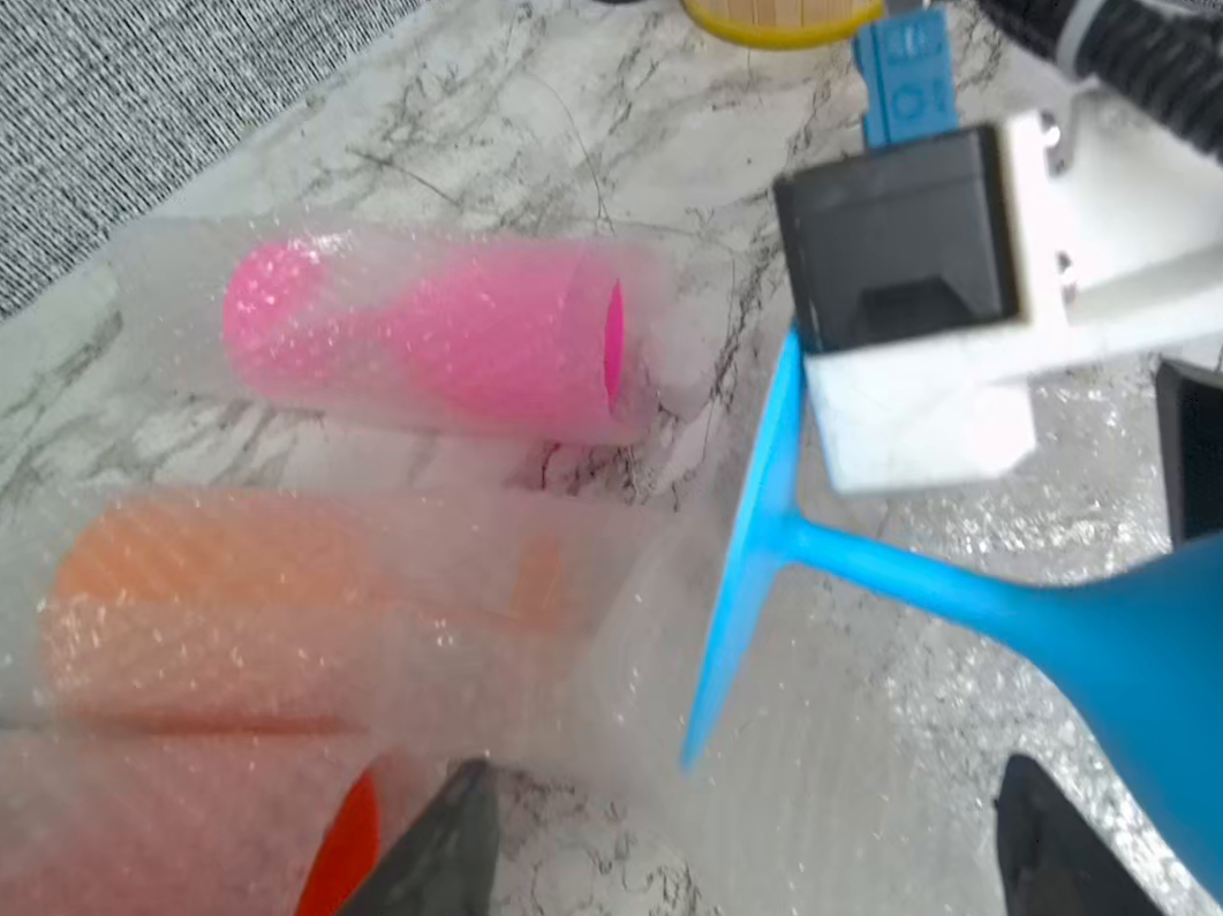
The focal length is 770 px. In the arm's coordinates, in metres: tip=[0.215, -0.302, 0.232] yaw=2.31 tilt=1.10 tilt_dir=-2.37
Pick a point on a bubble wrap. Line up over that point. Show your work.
Bubble wrap: pixel (476, 334)
Where the gripper would land: (773, 903)
Error right in the picture ~ -0.115 m
Error up in the picture ~ 0.184 m
Picture right, in the arm's axes = (cos(yaw), sin(yaw)) = (cos(2.31), sin(2.31)) = (-0.674, 0.739)
Picture up, in the arm's axes = (-sin(yaw), cos(yaw)) = (-0.739, -0.674)
Move = error right * picture right + error up * picture up = -0.115 * (-0.674, 0.739) + 0.184 * (-0.739, -0.674) = (-0.058, -0.209) m
New position = tip + move = (0.215, -0.302) + (-0.058, -0.209) = (0.157, -0.511) m
Length of the move = sqrt((-0.058)**2 + (-0.209)**2) = 0.217 m
Lined up already (within 0.02 m)? 0.217 >= 0.02, so no
